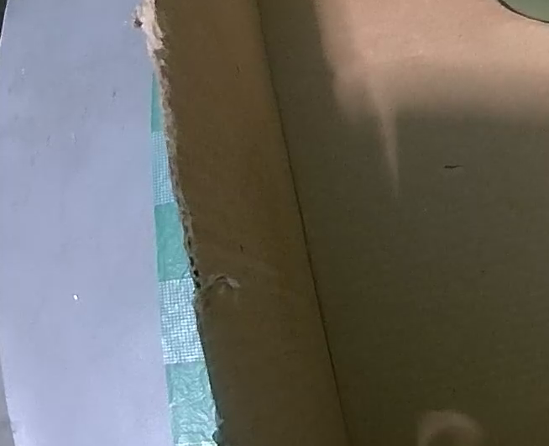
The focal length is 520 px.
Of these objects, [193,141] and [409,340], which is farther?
[409,340]

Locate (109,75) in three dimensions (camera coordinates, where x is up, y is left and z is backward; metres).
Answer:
(0.065, 0.071, -0.207)

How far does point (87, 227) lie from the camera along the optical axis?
0.195 m

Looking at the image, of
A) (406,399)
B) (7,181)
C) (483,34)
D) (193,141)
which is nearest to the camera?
(193,141)

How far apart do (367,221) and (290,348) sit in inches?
2.92

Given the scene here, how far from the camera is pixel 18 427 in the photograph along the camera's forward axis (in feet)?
0.612

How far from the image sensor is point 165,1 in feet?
0.264

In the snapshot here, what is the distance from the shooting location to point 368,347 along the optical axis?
165 mm

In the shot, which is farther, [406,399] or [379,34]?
[379,34]

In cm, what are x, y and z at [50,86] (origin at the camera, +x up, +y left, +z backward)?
(6.5, 10.2, -21.4)

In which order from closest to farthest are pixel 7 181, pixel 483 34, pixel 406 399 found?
pixel 406 399 → pixel 483 34 → pixel 7 181

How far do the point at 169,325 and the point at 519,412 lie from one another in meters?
0.126

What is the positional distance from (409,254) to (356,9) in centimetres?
10.0

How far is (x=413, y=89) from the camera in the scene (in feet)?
0.589

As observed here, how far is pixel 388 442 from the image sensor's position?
15.7 cm

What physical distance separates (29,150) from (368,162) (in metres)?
0.145

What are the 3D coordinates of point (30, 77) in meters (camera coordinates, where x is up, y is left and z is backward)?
(0.073, 0.115, -0.218)

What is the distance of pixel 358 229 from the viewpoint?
0.173 m

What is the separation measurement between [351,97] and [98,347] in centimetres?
13.1

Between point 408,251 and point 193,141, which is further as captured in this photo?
point 408,251

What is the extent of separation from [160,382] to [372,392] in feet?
0.248

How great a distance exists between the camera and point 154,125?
197 millimetres

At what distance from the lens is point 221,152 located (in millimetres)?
96
